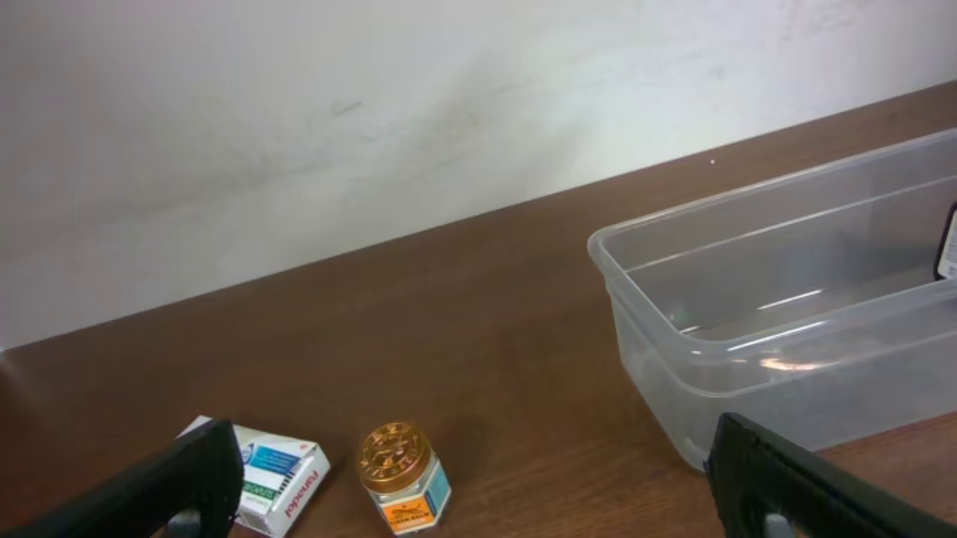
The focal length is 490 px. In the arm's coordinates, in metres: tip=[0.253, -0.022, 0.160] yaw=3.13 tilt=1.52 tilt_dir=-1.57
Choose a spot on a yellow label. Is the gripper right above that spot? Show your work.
Yellow label: at (407, 514)
Where the gripper would land: below the picture
Gap right in the picture ~ -0.075 m
Gap up in the picture ~ 0.096 m
Picture right, in the arm's axes = (cos(yaw), sin(yaw)) = (cos(3.13), sin(3.13)) = (-1.000, 0.012)
Picture up, in the arm's axes = (-sin(yaw), cos(yaw)) = (-0.012, -1.000)
Move = gap right * picture right + gap up * picture up = -0.075 * (-1.000, 0.012) + 0.096 * (-0.012, -1.000) = (0.074, -0.097) m
Goal = tip + move = (0.253, -0.022) + (0.074, -0.097) = (0.327, -0.119) m
Length of the move = sqrt(0.074**2 + (-0.097)**2) = 0.122 m
Lined up (within 0.02 m)? 0.122 >= 0.02, so no
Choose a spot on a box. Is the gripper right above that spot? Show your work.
Box: at (284, 461)
Where the gripper would land: below the picture
Gap right in the picture ~ -0.158 m
Gap up in the picture ~ 0.137 m
Picture right, in the arm's axes = (cos(yaw), sin(yaw)) = (cos(3.13), sin(3.13)) = (-1.000, 0.012)
Picture up, in the arm's axes = (-sin(yaw), cos(yaw)) = (-0.012, -1.000)
Move = gap right * picture right + gap up * picture up = -0.158 * (-1.000, 0.012) + 0.137 * (-0.012, -1.000) = (0.156, -0.139) m
Goal = tip + move = (0.253, -0.022) + (0.156, -0.139) = (0.409, -0.161) m
Length of the move = sqrt(0.156**2 + (-0.139)**2) = 0.209 m
Lined up (within 0.02 m)? 0.209 >= 0.02, so no
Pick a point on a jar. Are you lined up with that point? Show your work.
Jar: at (399, 465)
Where the gripper would land: below the picture
Gap right in the picture ~ -0.070 m
Gap up in the picture ~ 0.104 m
Picture right, in the arm's axes = (cos(yaw), sin(yaw)) = (cos(3.13), sin(3.13)) = (-1.000, 0.012)
Picture up, in the arm's axes = (-sin(yaw), cos(yaw)) = (-0.012, -1.000)
Move = gap right * picture right + gap up * picture up = -0.070 * (-1.000, 0.012) + 0.104 * (-0.012, -1.000) = (0.069, -0.105) m
Goal = tip + move = (0.253, -0.022) + (0.069, -0.105) = (0.322, -0.127) m
Length of the move = sqrt(0.069**2 + (-0.105)**2) = 0.126 m
Lined up (within 0.02 m)? 0.126 >= 0.02, so no
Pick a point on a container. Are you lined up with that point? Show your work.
Container: at (782, 305)
Where the gripper would land: below the picture
Gap right in the picture ~ 0.190 m
Gap up in the picture ~ 0.230 m
Picture right, in the arm's axes = (cos(yaw), sin(yaw)) = (cos(3.13), sin(3.13)) = (-1.000, 0.012)
Picture up, in the arm's axes = (-sin(yaw), cos(yaw)) = (-0.012, -1.000)
Move = gap right * picture right + gap up * picture up = 0.190 * (-1.000, 0.012) + 0.230 * (-0.012, -1.000) = (-0.193, -0.228) m
Goal = tip + move = (0.253, -0.022) + (-0.193, -0.228) = (0.060, -0.250) m
Length of the move = sqrt((-0.193)**2 + (-0.228)**2) = 0.299 m
Lined up (within 0.02 m)? 0.299 >= 0.02, so no
